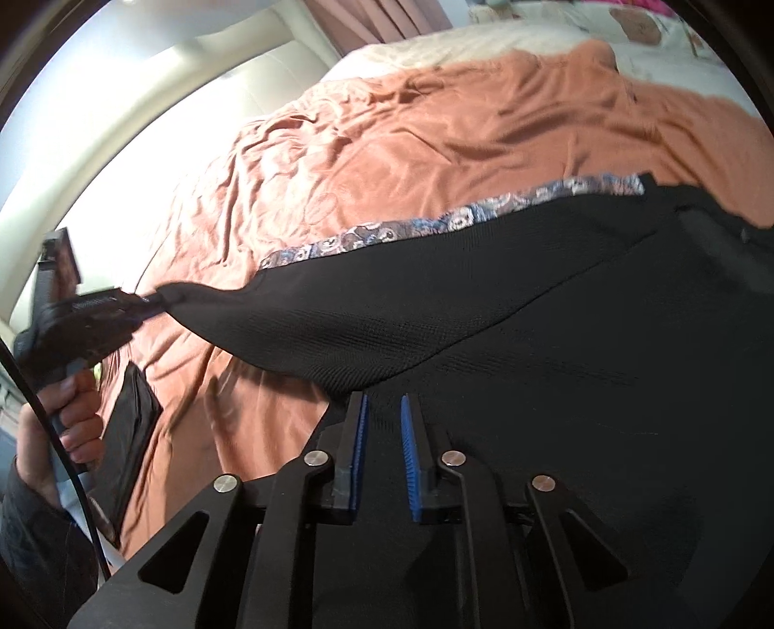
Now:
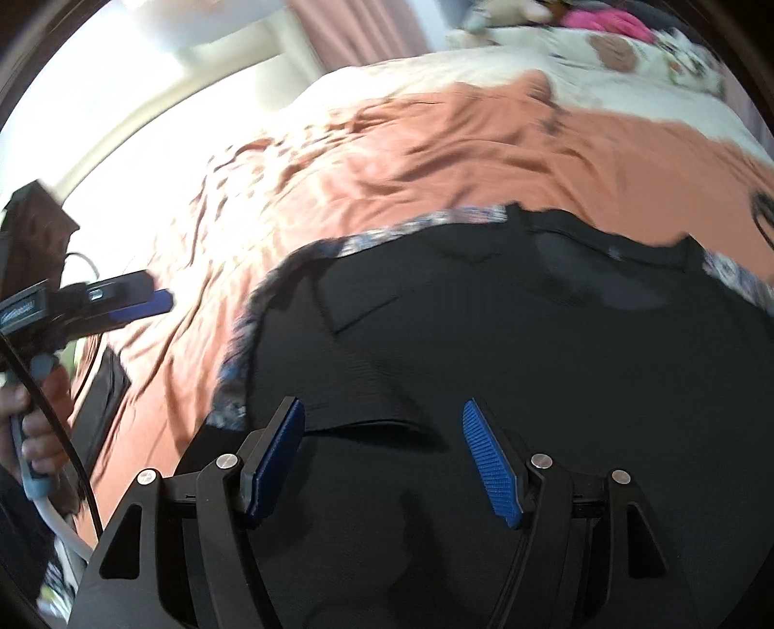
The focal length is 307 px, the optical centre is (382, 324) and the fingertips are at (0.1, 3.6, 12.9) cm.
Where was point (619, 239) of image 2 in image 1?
[739, 220]
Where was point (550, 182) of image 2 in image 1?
[664, 153]
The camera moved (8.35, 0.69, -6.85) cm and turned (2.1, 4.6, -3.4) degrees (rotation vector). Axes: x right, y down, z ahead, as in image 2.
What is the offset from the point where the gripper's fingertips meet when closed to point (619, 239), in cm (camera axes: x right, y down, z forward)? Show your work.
Same point in image 1: (739, 220)
Lens distortion: too large to triangulate
Estimated depth: about 17.3 cm
Right of the camera: about 17.9 cm
Down from the camera: about -6.4 cm
From the fingertips = (right, down, depth) - fingertips = (17.9, -6.4, 17.3) - (0.1, 3.6, 12.9) = (17.8, -10.0, 4.4) cm
Between the fingers? no
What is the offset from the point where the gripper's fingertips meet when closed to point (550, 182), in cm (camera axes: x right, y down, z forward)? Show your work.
Same point in image 1: (664, 153)
Lens distortion: too large to triangulate
Estimated depth: about 24.1 cm
Right of the camera: about 16.3 cm
Down from the camera: about -13.8 cm
From the fingertips = (right, down, depth) - fingertips = (16.3, -13.8, 24.1) - (0.1, 3.6, 12.9) = (16.2, -17.4, 11.2) cm
Between the fingers? no
